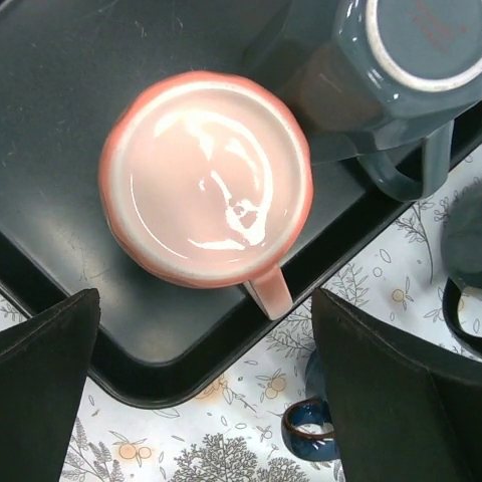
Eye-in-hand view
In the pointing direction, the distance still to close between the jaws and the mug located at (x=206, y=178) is 1.1 inches.
